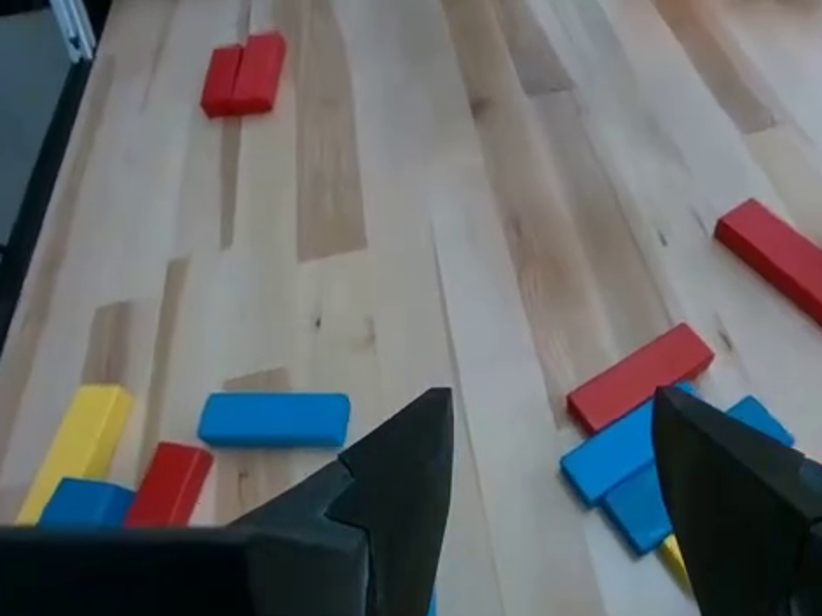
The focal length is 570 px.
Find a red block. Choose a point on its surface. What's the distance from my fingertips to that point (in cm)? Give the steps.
Where the fingertips would meet: pixel (552, 415), depth ≈ 10.9 cm
Red block: pixel (672, 358), depth ≈ 29.0 cm
Ahead = object depth − fingertip depth = 29.0 − 10.9 = 18.1 cm
Right of the fingertips ≈ 7.9 cm
Down from the fingertips ≈ 0.2 cm
Total distance = √(ahead² + right² + down²) = √(18.1² + 7.9² + 0.2²) = 19.7 cm
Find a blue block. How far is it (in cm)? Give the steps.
Location: (250, 419)
Edge pixels: (201, 419), (348, 419)
Apparent size = 348 − 201 = 147 px
True size ≈ 7.7 cm
Distance = focal length × true size ÷ apparent size = 570 × 7.7 ÷ 147 = 29.9 cm
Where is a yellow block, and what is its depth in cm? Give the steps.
Location: (79, 454)
Edge pixels: (51, 446), (105, 472)
Apparent size = √((105 − 51)² + (472 − 446)²) = 60 px
True size ≈ 3.0 cm
Distance = focal length × true size ÷ apparent size = 570 × 3.0 ÷ 60 = 28.5 cm
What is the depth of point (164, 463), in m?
0.281
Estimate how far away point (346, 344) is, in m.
0.328
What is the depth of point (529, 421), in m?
0.294
